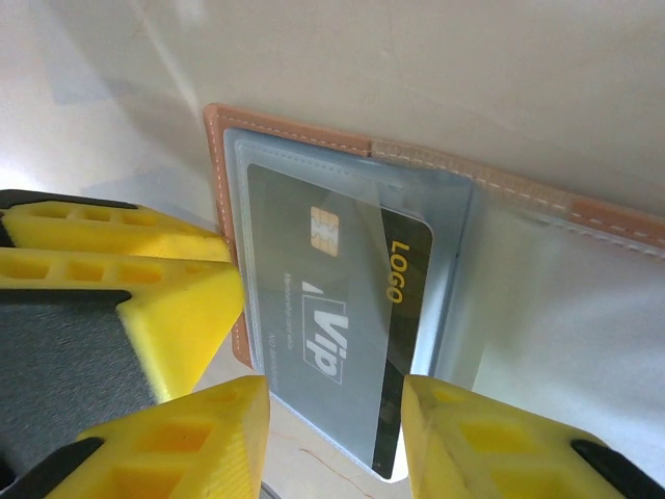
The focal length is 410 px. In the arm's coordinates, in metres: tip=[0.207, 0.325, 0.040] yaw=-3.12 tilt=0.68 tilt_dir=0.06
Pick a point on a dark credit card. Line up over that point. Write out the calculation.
Dark credit card: at (400, 312)
Where the gripper would land: (378, 354)
Offset right in the image ~ 0.005 m
Offset up in the image ~ 0.016 m
Image right, in the arm's axes = (cos(yaw), sin(yaw)) = (cos(-3.12), sin(-3.12)) = (-1.000, -0.022)
Image up, in the arm's axes = (-sin(yaw), cos(yaw)) = (0.022, -1.000)
Move = offset right * image right + offset up * image up = 0.005 * (-1.000, -0.022) + 0.016 * (0.022, -1.000) = (-0.005, -0.016) m
Target = tip + move = (0.207, 0.325) + (-0.005, -0.016) = (0.202, 0.309) m
Distance to move = sqrt((-0.005)**2 + (-0.016)**2) = 0.017 m
Lined up before moving (within 0.02 m)? 0.017 < 0.02, so yes
